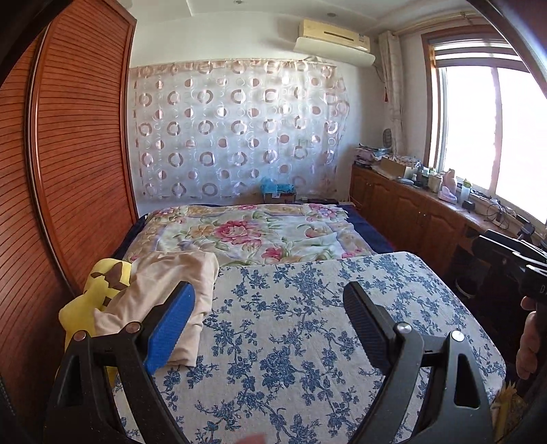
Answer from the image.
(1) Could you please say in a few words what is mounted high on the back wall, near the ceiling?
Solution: A wall-mounted air conditioner
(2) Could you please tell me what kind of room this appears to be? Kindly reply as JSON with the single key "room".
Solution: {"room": "bedroom"}
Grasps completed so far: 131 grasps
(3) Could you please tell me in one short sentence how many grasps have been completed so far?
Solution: So far, 131 grasps have been completed.
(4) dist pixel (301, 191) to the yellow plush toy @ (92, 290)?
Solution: My estimate is 2.08 m.
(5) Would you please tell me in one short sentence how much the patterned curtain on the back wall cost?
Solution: I'm sorry, but I can't tell the curtain's price from a photo.
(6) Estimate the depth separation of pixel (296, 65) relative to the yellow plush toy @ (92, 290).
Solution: Approximately 1.25 m.
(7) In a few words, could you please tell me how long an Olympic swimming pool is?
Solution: 50 metres long
